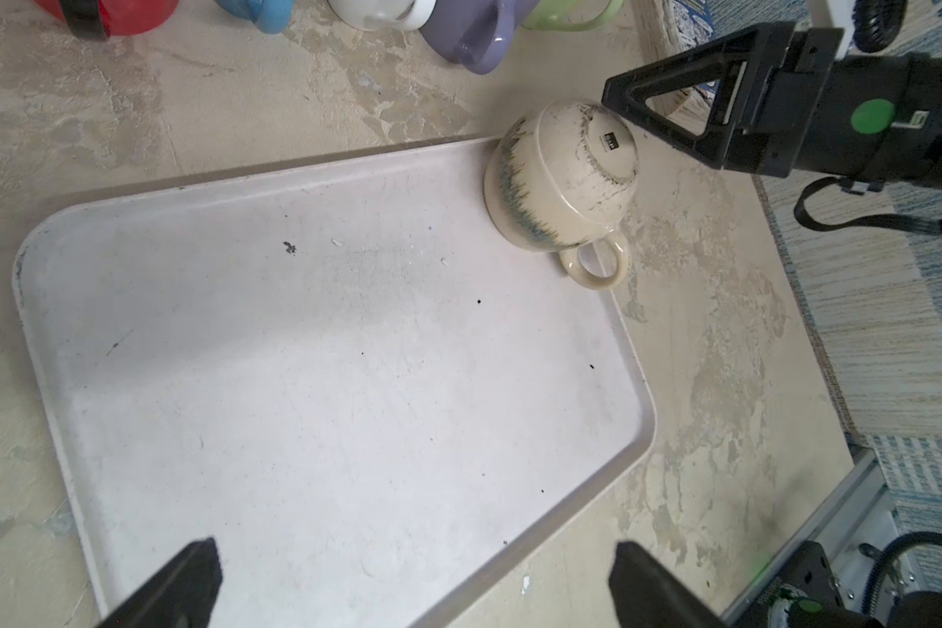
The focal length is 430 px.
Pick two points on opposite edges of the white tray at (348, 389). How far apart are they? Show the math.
Physical size ~ 38.7 cm
Edge pixels: (65, 481), (625, 332)
Apparent size = sqrt((625 - 65)**2 + (481 - 332)**2) = 579 px
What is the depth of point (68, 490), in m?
0.184
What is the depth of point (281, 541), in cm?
22.6
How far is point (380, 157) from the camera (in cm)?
29.4
